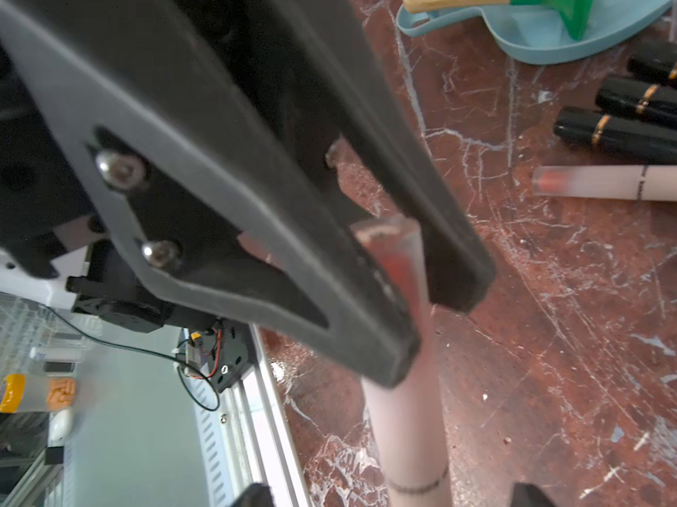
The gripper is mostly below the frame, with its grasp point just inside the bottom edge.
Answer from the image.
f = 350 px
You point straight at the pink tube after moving 0.3 cm to the right and 3.3 cm up.
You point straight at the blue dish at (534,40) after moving 11.5 cm to the right and 13.6 cm up.
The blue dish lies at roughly 28.5 cm from the camera.
